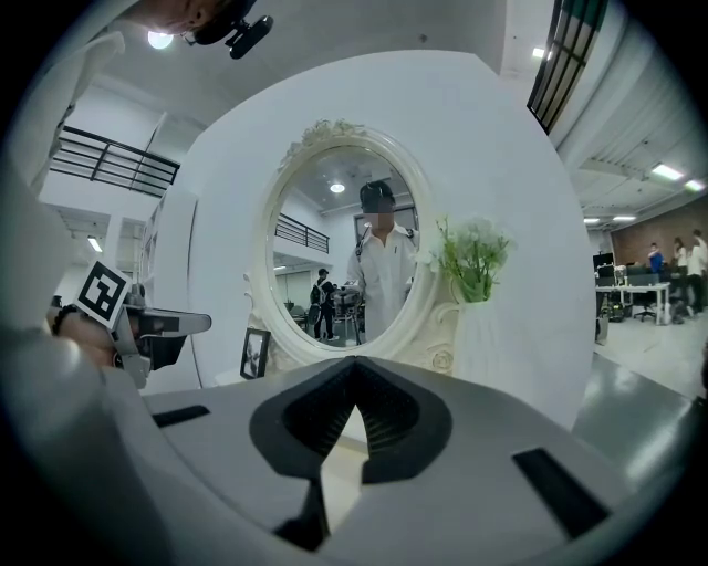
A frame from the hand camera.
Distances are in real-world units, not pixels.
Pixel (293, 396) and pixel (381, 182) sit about 0.460 metres from each other.
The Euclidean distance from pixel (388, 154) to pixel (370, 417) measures 0.470 metres.
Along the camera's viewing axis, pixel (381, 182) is 0.398 metres out.
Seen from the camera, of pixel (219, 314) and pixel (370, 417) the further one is pixel (219, 314).
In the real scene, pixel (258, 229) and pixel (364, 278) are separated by 0.390 metres, point to point.
